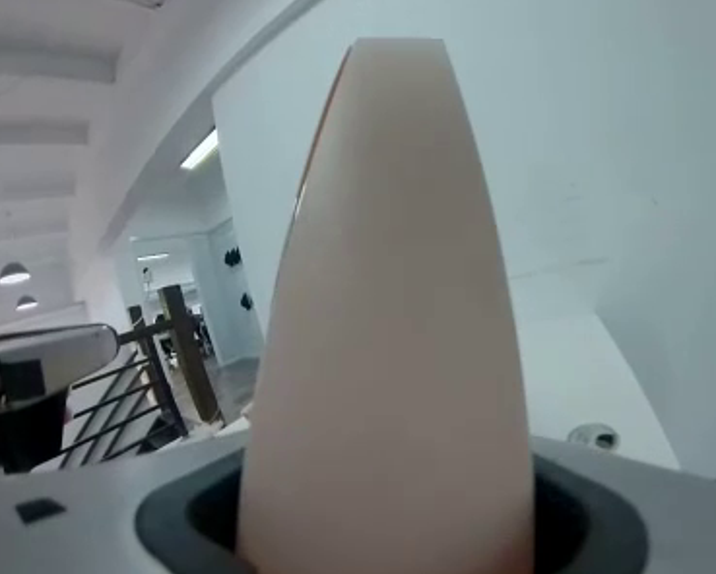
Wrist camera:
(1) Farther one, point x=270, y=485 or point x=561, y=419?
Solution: Point x=561, y=419 is deeper.
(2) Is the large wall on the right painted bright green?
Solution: No, it's whitish
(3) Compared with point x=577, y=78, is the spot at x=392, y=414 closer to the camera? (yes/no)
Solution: Yes.
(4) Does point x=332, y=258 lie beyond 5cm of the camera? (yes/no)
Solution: Yes.
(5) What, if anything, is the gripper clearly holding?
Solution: Nothing that can be seen
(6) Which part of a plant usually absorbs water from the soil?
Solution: The roots
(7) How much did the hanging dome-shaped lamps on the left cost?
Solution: The photo can't tell
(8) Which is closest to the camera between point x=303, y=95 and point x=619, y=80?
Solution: Point x=619, y=80 sits closer.
